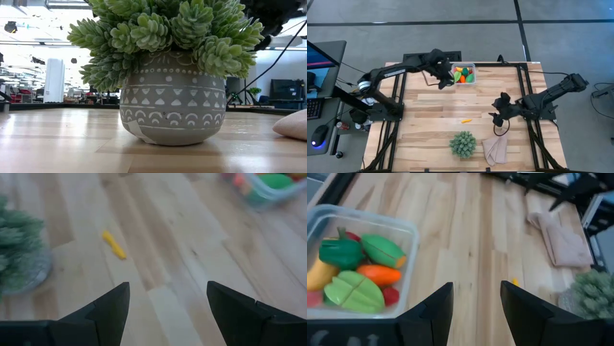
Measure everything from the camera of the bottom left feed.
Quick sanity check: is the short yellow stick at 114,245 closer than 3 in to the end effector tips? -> no
